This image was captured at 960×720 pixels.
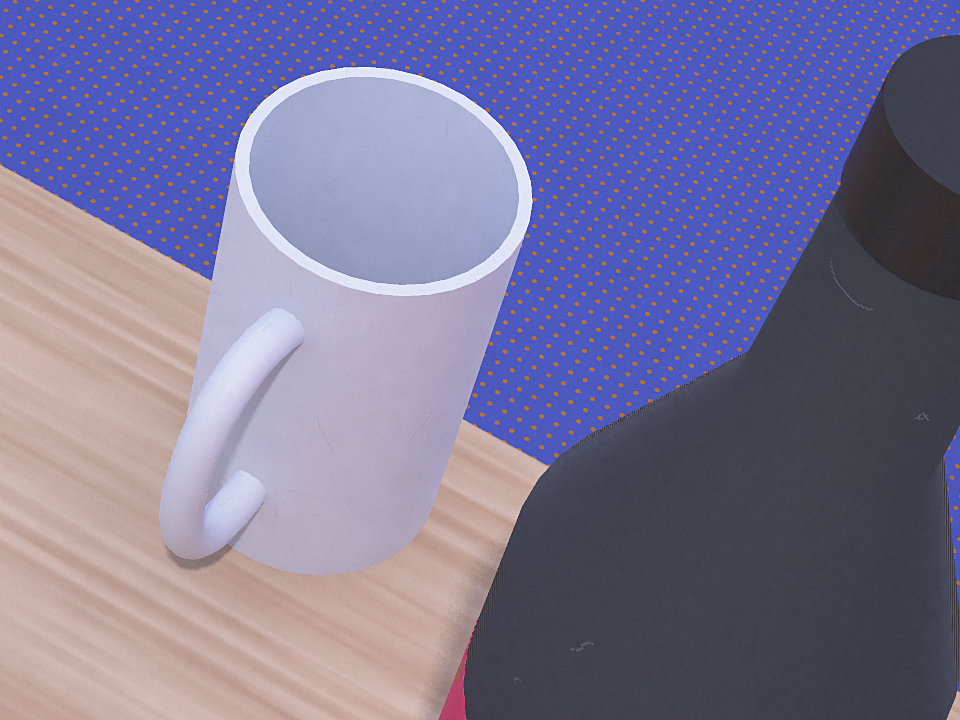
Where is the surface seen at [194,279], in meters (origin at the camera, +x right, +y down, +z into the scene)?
(-0.076, -0.021, 0.649)

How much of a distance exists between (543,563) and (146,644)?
22.2 centimetres

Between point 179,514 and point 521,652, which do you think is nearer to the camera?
point 521,652

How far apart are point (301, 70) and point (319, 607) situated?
1.304m

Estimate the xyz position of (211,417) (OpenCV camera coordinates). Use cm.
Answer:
(-5.7, 1.2, 51.6)

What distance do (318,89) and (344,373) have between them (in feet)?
0.215

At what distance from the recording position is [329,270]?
0.515 metres

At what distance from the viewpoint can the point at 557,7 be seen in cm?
196.5

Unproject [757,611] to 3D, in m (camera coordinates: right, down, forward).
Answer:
(0.040, 0.036, 0.354)

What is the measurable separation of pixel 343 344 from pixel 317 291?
0.016 m

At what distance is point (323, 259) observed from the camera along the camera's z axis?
1.977 feet

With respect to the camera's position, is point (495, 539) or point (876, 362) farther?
point (495, 539)

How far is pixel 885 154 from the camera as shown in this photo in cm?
30.2

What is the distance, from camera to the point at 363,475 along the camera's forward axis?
0.569m

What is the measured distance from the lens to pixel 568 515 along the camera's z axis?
0.379 m

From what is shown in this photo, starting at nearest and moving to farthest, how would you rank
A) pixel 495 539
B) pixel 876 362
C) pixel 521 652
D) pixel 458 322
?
pixel 876 362 < pixel 521 652 < pixel 458 322 < pixel 495 539

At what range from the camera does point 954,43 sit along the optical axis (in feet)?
1.023

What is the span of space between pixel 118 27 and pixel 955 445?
2.297 ft

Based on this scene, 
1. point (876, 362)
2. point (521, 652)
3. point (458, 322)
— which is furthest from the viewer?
point (458, 322)

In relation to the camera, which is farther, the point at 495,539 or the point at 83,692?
the point at 495,539

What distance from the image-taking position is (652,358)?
5.787ft

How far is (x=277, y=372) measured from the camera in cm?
54.4

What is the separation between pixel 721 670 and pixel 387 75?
230 mm
